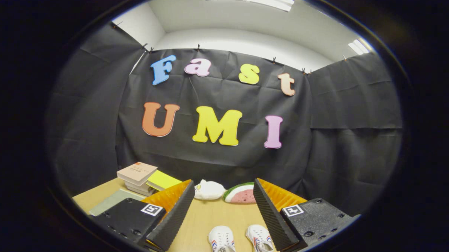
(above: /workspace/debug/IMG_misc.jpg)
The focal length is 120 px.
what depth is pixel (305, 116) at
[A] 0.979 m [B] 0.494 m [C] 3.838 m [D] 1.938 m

A

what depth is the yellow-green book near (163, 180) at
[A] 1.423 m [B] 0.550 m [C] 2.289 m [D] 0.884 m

B

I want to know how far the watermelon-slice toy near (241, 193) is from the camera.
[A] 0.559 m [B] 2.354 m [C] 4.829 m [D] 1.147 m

A

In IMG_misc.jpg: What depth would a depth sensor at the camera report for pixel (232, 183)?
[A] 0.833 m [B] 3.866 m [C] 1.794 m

A

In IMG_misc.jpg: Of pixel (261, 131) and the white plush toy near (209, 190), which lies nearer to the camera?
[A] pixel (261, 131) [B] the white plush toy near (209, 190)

B

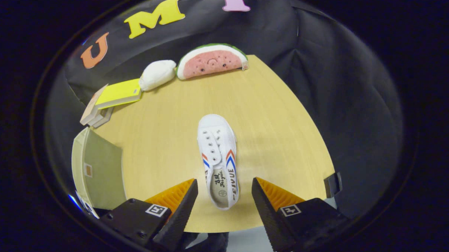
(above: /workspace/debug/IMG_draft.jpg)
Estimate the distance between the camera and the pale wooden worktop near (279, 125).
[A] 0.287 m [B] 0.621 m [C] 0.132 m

A

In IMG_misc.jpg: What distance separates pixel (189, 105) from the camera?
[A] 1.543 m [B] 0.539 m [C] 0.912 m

C

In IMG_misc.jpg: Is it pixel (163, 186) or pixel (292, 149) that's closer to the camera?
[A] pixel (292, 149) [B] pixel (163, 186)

B

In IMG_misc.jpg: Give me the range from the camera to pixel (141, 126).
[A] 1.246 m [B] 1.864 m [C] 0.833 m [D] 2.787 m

C

